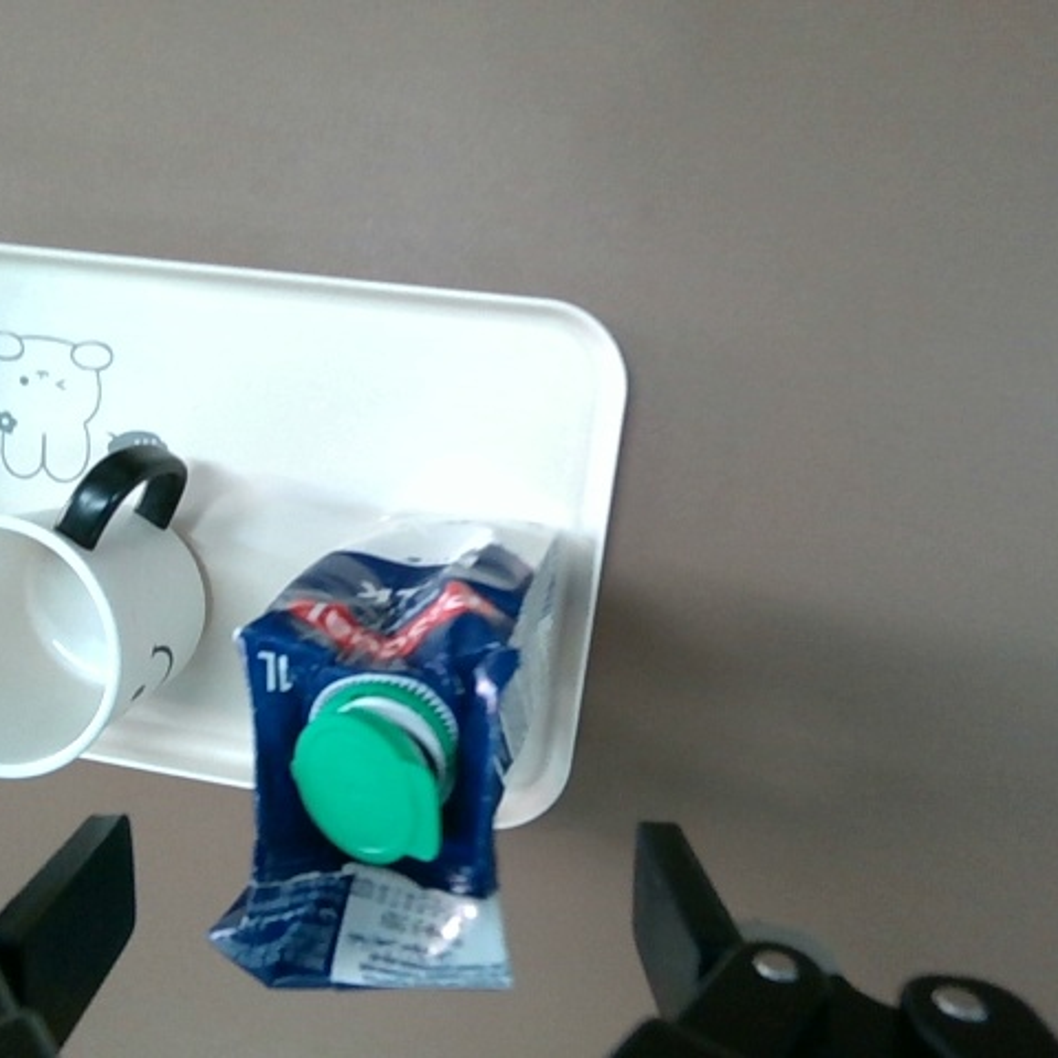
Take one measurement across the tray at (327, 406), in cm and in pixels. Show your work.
True span: about 22.4 cm
Edge pixels: (212, 780), (275, 275)
Span in the image = sqrt((275 - 212)^2 + (780 - 275)^2) = 509 px
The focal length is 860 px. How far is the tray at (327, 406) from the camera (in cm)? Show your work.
Distance from the camera = focal length * true span / span in the image = 860 * 22.4 / 509 = 37.8 cm
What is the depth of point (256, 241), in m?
0.353
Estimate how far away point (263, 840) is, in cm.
17.6
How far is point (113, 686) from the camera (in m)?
0.298
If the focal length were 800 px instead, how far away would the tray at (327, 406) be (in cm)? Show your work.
Distance from the camera = focal length * true span / span in the image = 800 * 22.4 / 509 = 35.2 cm
